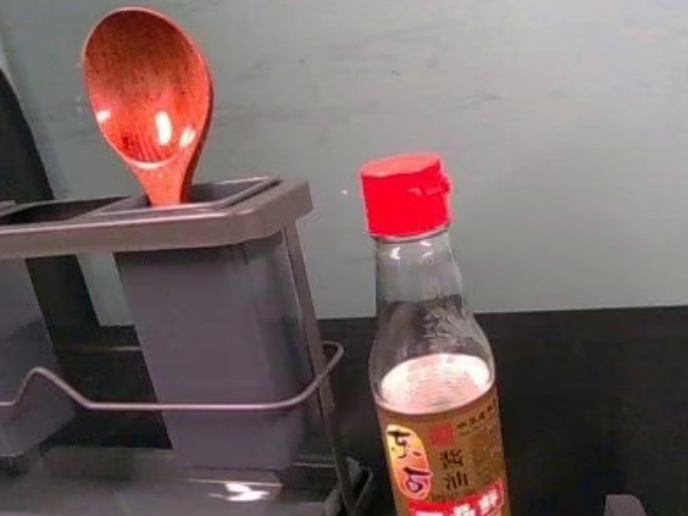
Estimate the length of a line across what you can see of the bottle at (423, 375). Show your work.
Real size ~ 4.7 cm
Edge pixels: (370, 383), (494, 365)
Size in the image = sqrt((494 - 370)**2 + (383 - 365)**2) = 125 px
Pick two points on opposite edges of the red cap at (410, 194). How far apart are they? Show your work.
Real size ~ 3.0 cm
Edge pixels: (366, 201), (451, 188)
Size in the image = sqrt((451 - 366)**2 + (201 - 188)**2) = 86 px
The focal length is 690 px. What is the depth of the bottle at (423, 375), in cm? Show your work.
Depth = focal length * real size / size in the image = 690 * 4.7 / 125 = 25.9 cm
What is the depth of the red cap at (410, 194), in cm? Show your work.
Depth = focal length * real size / size in the image = 690 * 3.0 / 86 = 24.1 cm
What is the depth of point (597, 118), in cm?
78.4
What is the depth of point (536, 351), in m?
0.483
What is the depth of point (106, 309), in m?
1.043
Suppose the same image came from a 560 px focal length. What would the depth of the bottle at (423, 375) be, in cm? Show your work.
Depth = focal length * real size / size in the image = 560 * 4.7 / 125 = 21.1 cm
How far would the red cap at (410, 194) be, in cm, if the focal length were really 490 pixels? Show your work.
Depth = focal length * real size / size in the image = 490 * 3.0 / 86 = 17.1 cm
